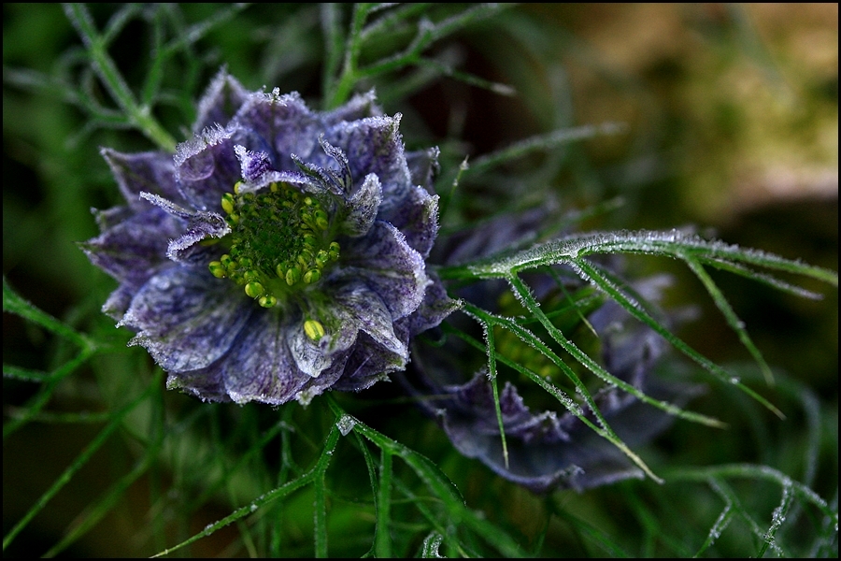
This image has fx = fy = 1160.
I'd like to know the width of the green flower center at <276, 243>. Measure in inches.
Probably around 0.5 in.
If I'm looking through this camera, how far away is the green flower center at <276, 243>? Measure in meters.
Somewhere near 0.124 m.
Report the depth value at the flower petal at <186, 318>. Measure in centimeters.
About 12.4 cm from the camera.
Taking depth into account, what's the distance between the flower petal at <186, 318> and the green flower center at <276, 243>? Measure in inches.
It comes to 0.5 in.
